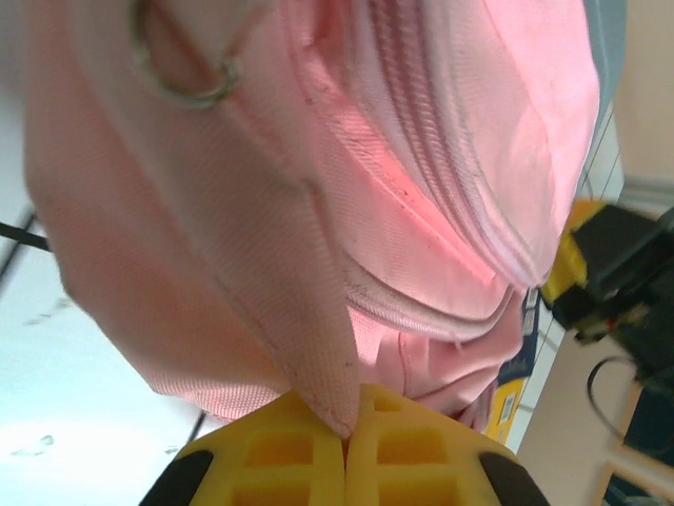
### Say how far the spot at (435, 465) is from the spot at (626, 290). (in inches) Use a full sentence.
The Euclidean distance from the spot at (435, 465) to the spot at (626, 290) measures 11 inches.

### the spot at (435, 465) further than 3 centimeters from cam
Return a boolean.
true

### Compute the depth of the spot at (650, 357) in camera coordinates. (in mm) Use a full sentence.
Relative to the camera, the spot at (650, 357) sits at a depth of 279 millimeters.

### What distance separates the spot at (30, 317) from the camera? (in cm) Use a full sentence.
The spot at (30, 317) appears at a camera distance of 14 centimeters.

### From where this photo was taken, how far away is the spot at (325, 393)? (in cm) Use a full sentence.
The spot at (325, 393) has a depth from the camera of 7 centimeters.

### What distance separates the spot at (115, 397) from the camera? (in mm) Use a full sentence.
The estimated depth of the spot at (115, 397) from the camera is 165 millimeters.

